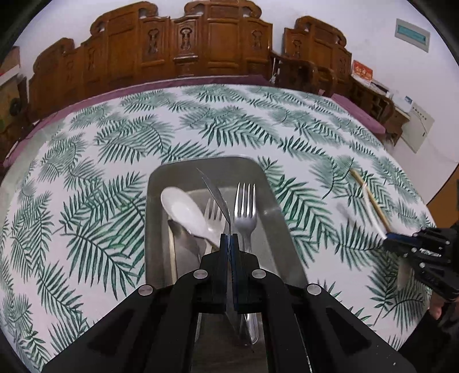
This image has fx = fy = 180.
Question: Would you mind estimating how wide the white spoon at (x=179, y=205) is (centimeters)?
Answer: 2.6 cm

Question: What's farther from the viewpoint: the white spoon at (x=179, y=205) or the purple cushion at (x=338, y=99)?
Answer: the purple cushion

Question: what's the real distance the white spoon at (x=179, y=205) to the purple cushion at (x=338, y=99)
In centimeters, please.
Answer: 136.4 cm

